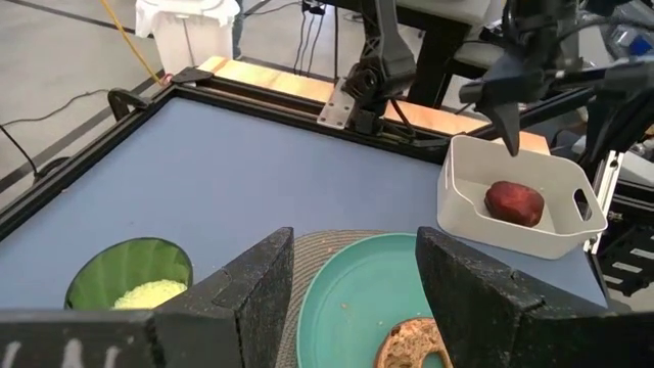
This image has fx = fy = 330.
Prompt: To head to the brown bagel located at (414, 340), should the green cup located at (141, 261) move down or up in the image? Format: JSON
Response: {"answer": "down"}

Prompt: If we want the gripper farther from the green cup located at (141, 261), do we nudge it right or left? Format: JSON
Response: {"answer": "right"}

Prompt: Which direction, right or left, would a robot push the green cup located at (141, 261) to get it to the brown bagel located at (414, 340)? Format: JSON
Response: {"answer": "right"}

